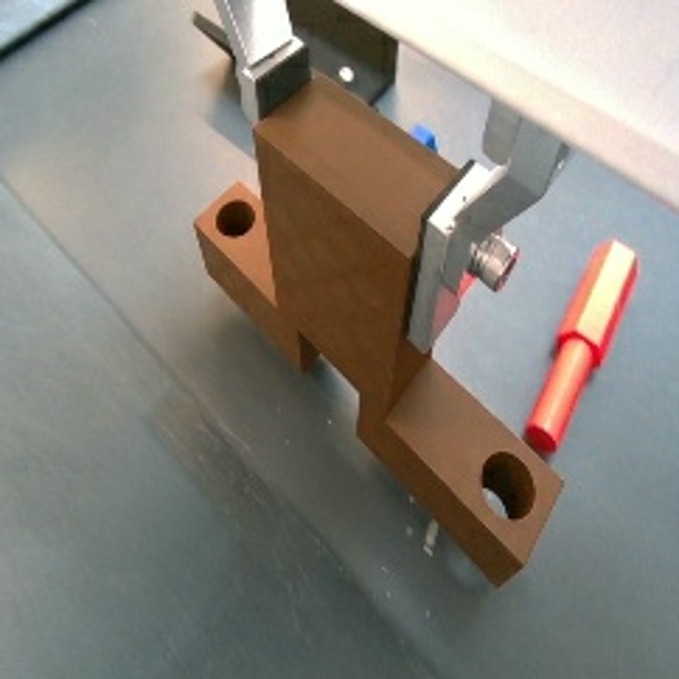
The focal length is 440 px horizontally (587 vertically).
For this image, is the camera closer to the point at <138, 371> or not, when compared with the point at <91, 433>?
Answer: No
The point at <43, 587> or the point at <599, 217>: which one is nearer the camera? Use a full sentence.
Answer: Of the point at <43, 587> and the point at <599, 217>, the lower depth value goes to the point at <43, 587>.
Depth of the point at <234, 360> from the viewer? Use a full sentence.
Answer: The point at <234, 360> sits 23 centimetres from the camera.
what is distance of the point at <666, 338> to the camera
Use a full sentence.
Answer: The camera's distance to the point at <666, 338> comes out to 24 centimetres.
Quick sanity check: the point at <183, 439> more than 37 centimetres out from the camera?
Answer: No
